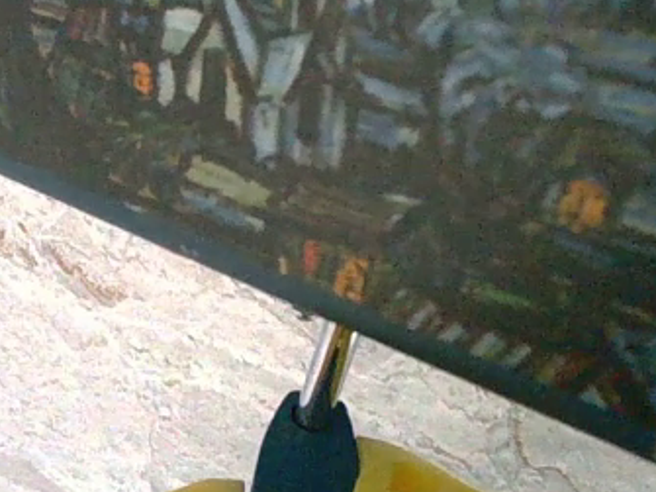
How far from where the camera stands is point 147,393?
217mm

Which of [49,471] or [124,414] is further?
[49,471]

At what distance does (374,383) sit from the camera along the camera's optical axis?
0.554 feet

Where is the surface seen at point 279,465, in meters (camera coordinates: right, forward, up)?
(-0.005, 0.083, -0.023)

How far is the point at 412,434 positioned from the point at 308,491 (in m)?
0.09

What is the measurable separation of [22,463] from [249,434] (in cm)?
12.4

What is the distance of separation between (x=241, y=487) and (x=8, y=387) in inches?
8.13

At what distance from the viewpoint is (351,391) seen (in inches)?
6.84

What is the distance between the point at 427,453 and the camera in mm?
167

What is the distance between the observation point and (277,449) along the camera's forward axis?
0.09 metres

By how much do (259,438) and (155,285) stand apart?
4.8 cm

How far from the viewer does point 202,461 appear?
21.3 centimetres

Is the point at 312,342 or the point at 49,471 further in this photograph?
the point at 49,471

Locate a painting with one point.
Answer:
[470, 36]

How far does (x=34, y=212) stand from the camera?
0.22 meters

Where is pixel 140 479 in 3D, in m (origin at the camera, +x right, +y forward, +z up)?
(-0.058, 0.234, -0.071)

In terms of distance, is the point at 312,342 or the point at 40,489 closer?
the point at 312,342

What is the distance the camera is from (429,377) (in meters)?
0.16
